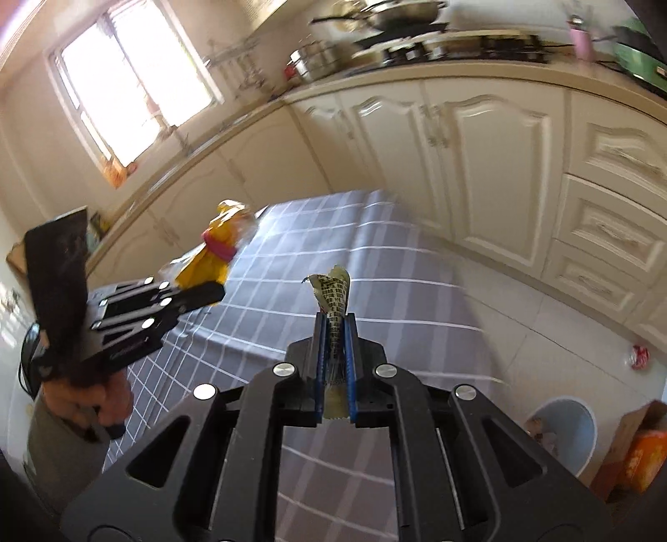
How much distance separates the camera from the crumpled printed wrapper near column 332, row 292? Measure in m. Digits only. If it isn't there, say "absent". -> 0.126
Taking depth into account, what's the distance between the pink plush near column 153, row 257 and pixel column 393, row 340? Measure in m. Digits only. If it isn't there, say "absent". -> absent
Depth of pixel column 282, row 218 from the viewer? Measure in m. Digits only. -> 0.368
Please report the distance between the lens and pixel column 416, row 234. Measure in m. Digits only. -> 0.251
